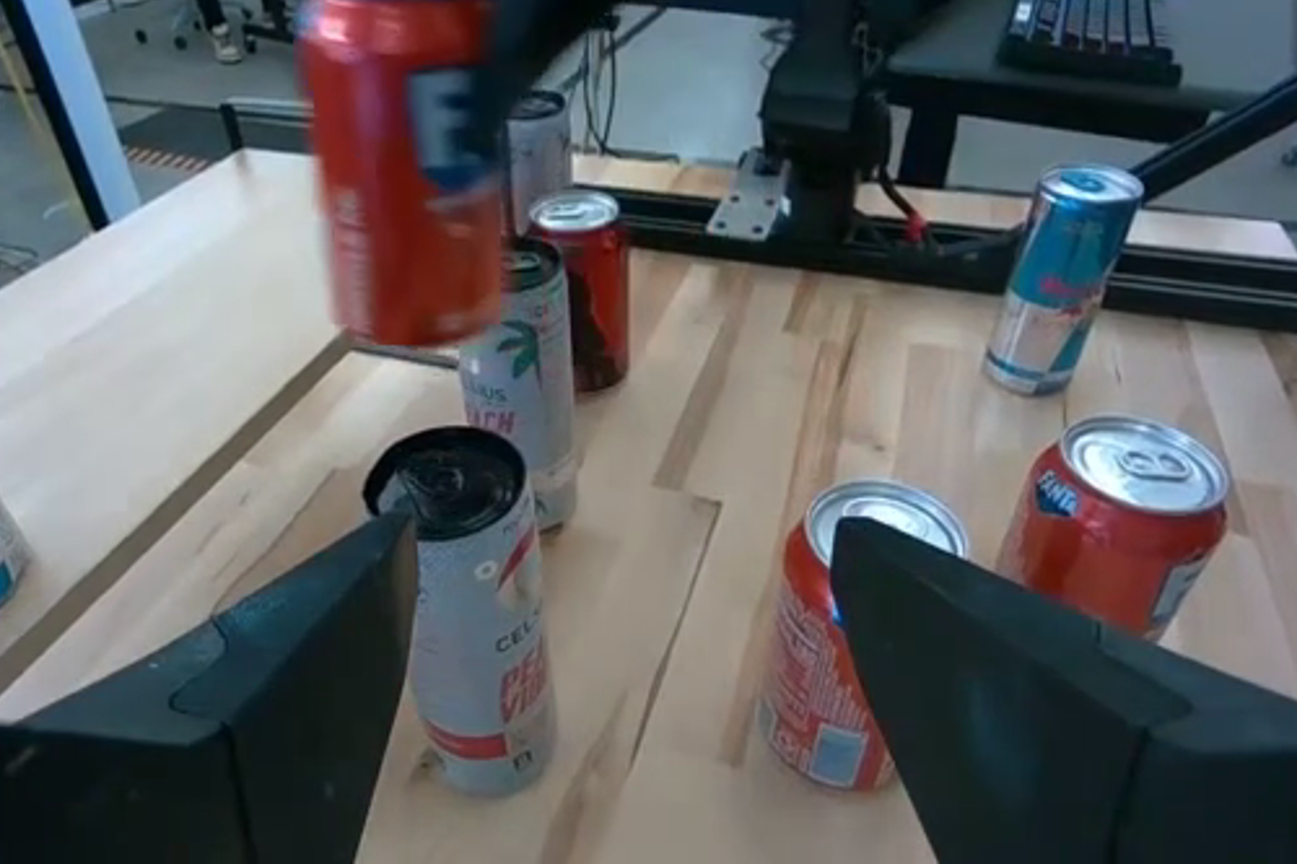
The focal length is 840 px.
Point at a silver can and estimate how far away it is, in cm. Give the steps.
Pixel: (517, 359)
Opposite edges: (463, 387), (572, 382)
Size in the image = sqrt((572 - 463)^2 + (387 - 382)^2) = 109 px
True size ≈ 5.4 cm
Distance = focal length * true size / size in the image = 840 * 5.4 / 109 = 41.6 cm
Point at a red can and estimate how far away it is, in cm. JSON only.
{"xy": [1121, 512], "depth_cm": 30.0}
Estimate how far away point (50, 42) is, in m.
2.302
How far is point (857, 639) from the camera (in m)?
0.099
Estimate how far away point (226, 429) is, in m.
0.323
